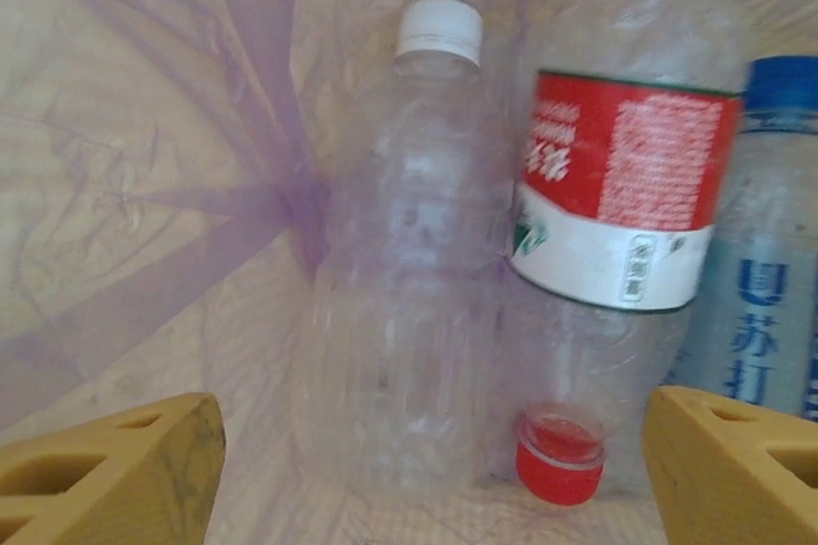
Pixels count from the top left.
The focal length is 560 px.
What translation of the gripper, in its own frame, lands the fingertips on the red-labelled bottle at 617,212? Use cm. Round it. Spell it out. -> Six centimetres right / zero centimetres up / eight centimetres forward.
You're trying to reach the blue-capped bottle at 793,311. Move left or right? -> Right.
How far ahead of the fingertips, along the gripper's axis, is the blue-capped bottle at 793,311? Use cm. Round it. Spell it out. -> Seven centimetres.
